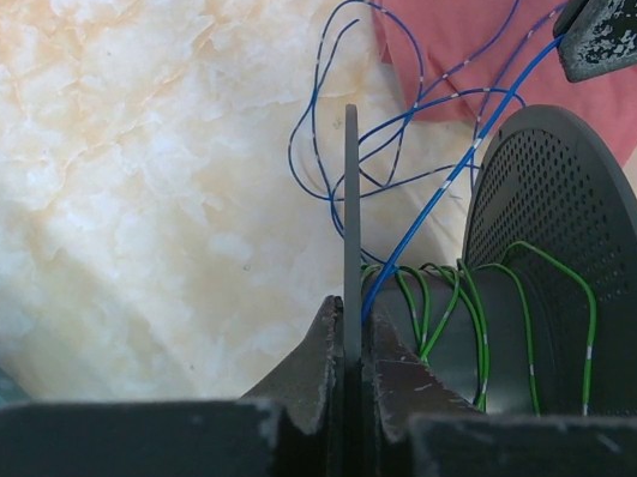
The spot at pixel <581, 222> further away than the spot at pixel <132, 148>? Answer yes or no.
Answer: No
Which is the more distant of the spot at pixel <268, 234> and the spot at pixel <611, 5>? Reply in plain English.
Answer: Farther: the spot at pixel <268, 234>
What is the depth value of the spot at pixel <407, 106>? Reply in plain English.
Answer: Roughly 11.6 inches.
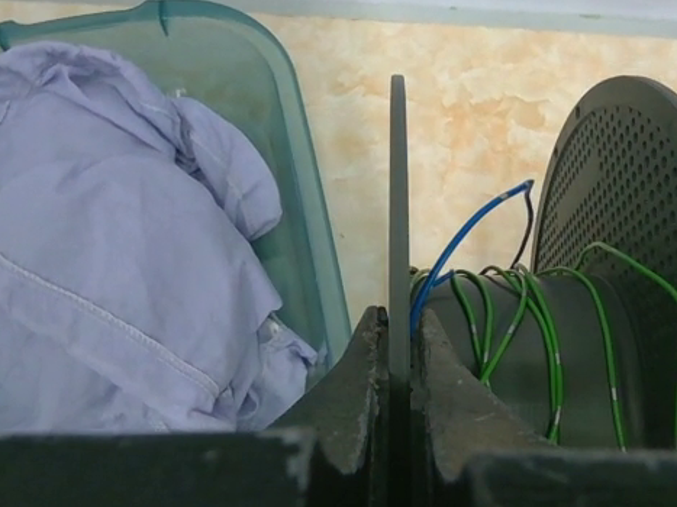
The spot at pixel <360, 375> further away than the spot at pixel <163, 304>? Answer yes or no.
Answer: No
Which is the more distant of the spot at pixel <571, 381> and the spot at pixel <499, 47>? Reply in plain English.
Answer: Farther: the spot at pixel <499, 47>
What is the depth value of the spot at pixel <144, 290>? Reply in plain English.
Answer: Roughly 13.5 inches.
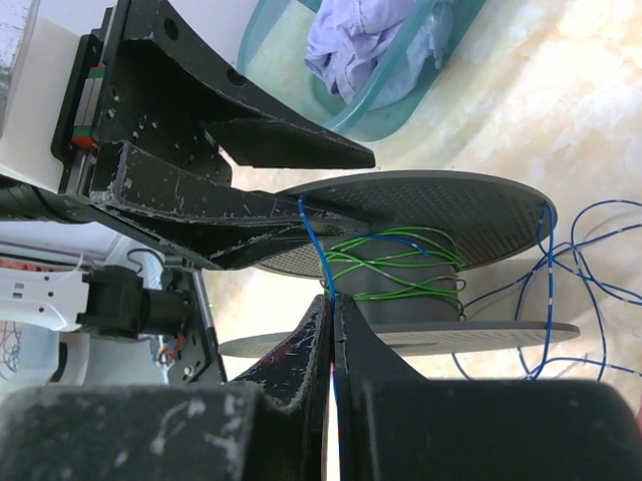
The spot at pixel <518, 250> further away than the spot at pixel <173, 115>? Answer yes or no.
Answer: Yes
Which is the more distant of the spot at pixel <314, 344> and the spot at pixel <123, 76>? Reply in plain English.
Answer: Farther: the spot at pixel <123, 76>
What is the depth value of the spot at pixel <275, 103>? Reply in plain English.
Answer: Roughly 7.7 inches.
